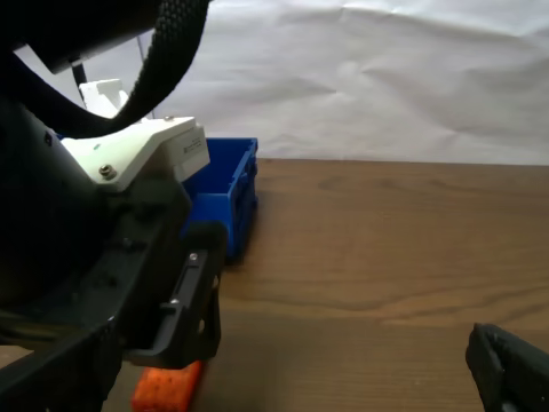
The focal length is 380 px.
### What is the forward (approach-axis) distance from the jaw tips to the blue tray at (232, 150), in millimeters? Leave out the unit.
351

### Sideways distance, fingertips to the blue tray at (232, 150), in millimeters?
left by 105

